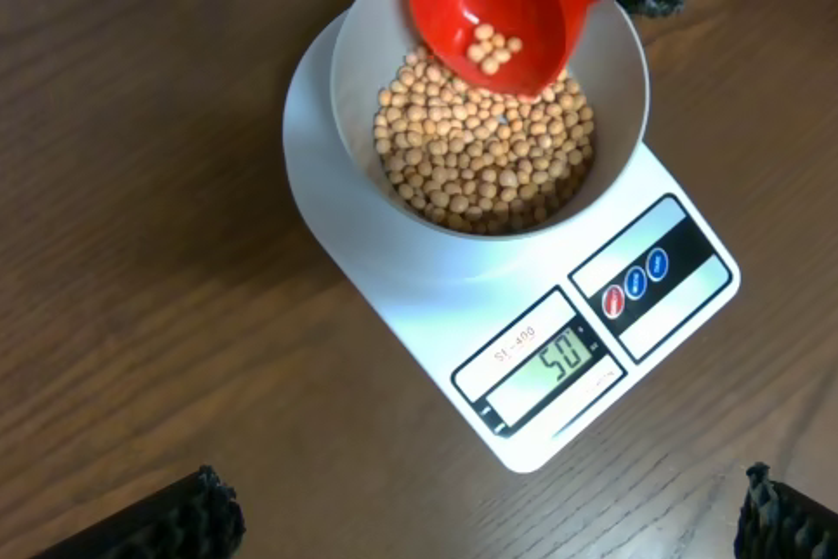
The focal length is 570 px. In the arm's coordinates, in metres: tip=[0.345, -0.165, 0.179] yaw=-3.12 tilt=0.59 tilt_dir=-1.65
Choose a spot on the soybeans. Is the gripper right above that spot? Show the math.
Soybeans: at (481, 146)
Where the gripper would land: (465, 432)
Offset right in the image ~ 0.004 m
Offset up in the image ~ 0.123 m
Image right, in the arm's axes = (cos(yaw), sin(yaw)) = (cos(-3.12), sin(-3.12)) = (-1.000, -0.022)
Image up, in the arm's axes = (-sin(yaw), cos(yaw)) = (0.022, -1.000)
Move = offset right * image right + offset up * image up = 0.004 * (-1.000, -0.022) + 0.123 * (0.022, -1.000) = (-0.001, -0.123) m
New position = tip + move = (0.345, -0.165) + (-0.001, -0.123) = (0.344, -0.288) m
Length of the move = sqrt((-0.001)**2 + (-0.123)**2) = 0.123 m
Lined up (within 0.02 m)? 0.123 >= 0.02, so no
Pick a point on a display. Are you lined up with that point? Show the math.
Display: at (563, 363)
Where the gripper would land: (465, 432)
Offset right in the image ~ 0.045 m
Offset up in the image ~ 0.033 m
Image right, in the arm's axes = (cos(yaw), sin(yaw)) = (cos(-3.12), sin(-3.12)) = (-1.000, -0.022)
Image up, in the arm's axes = (-sin(yaw), cos(yaw)) = (0.022, -1.000)
Move = offset right * image right + offset up * image up = 0.045 * (-1.000, -0.022) + 0.033 * (0.022, -1.000) = (-0.044, -0.034) m
New position = tip + move = (0.345, -0.165) + (-0.044, -0.034) = (0.301, -0.199) m
Length of the move = sqrt((-0.044)**2 + (-0.034)**2) = 0.056 m
Lined up (within 0.02 m)? 0.056 >= 0.02, so no
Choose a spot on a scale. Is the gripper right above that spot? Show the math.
Scale: at (389, 287)
Where the gripper would land: (465, 432)
Offset right in the image ~ -0.036 m
Offset up in the image ~ 0.066 m
Image right, in the arm's axes = (cos(yaw), sin(yaw)) = (cos(-3.12), sin(-3.12)) = (-1.000, -0.022)
Image up, in the arm's axes = (-sin(yaw), cos(yaw)) = (0.022, -1.000)
Move = offset right * image right + offset up * image up = -0.036 * (-1.000, -0.022) + 0.066 * (0.022, -1.000) = (0.037, -0.065) m
New position = tip + move = (0.345, -0.165) + (0.037, -0.065) = (0.382, -0.230) m
Length of the move = sqrt(0.037**2 + (-0.065)**2) = 0.075 m
Lined up (within 0.02 m)? 0.075 >= 0.02, so no
